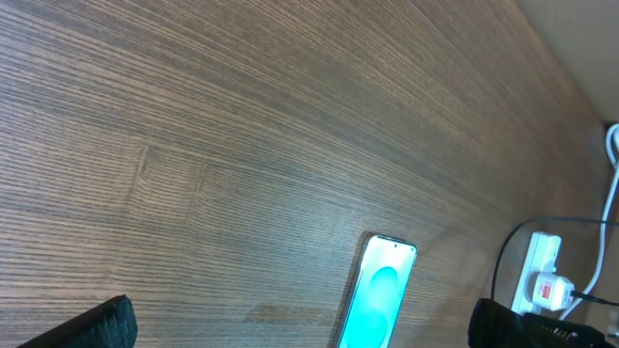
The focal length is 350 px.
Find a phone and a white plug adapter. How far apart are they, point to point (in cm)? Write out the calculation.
Phone: at (389, 254), depth: about 32.4 cm
White plug adapter: at (553, 289), depth: about 48.4 cm
Difference in the image plane: about 28.3 cm
Depth difference = 48.4 - 32.4 = 16.0 cm
Total distance = sqrt(difference in the image plane^2 + depth difference^2) = sqrt(28.3^2 + 16.0^2) = 32.5 cm
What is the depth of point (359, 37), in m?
0.275
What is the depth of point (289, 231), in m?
0.267
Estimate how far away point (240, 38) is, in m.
0.222
